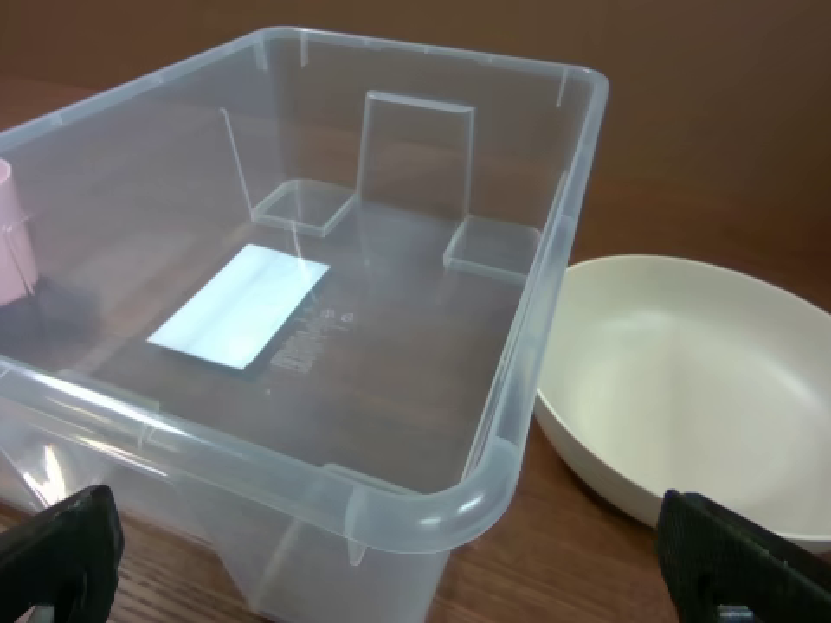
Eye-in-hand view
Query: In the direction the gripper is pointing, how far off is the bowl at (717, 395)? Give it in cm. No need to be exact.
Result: Looks like 22 cm.
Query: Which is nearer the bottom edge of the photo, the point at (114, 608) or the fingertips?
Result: The point at (114, 608) is nearer the bottom of the photo than the fingertips.
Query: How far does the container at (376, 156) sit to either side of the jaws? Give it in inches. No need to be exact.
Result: Maybe 1 in to the left.
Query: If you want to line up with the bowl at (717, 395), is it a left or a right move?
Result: Hmm, right.
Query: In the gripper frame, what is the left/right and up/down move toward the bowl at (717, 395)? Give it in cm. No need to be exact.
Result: It's 19 cm to the right and 12 cm down in the gripper's frame.
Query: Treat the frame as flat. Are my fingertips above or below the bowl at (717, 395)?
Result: The fingertips appear below the bowl at (717, 395) in the frame.
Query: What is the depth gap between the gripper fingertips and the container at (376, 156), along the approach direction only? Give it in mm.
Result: About 424 mm.
